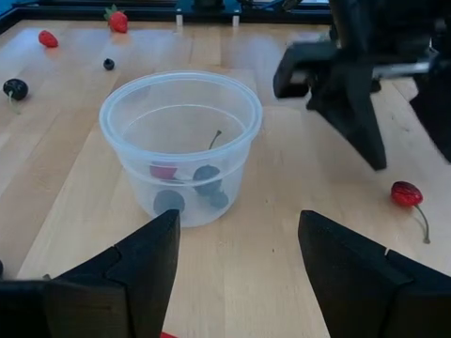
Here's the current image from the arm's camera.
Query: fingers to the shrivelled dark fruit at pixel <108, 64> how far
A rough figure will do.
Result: From the end effector fingertips to the shrivelled dark fruit at pixel <108, 64> it is 40 cm.
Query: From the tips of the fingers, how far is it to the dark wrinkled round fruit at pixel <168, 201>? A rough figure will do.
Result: The distance separating the dark wrinkled round fruit at pixel <168, 201> from the fingertips is 10 cm.
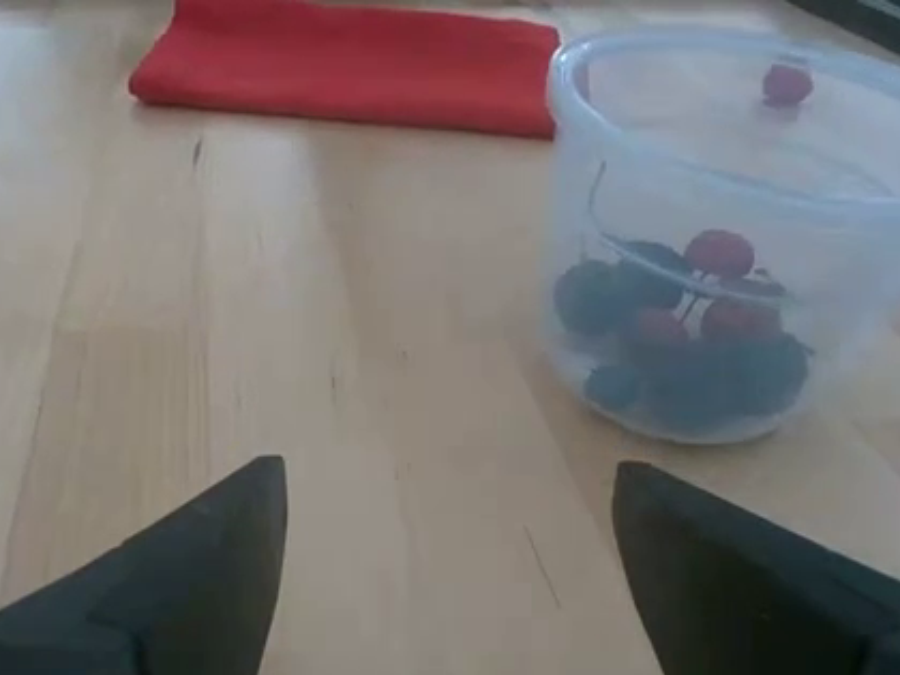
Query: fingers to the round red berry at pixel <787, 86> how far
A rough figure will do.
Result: From the end effector fingertips to the round red berry at pixel <787, 86> it is 18 cm.
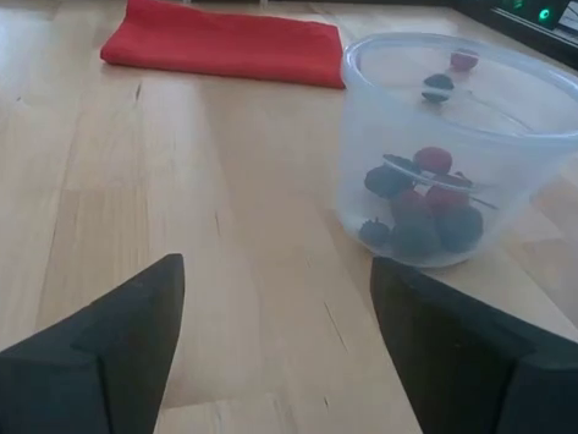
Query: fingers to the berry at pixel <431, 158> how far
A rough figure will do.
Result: From the end effector fingertips to the berry at pixel <431, 158> it is 9 cm.
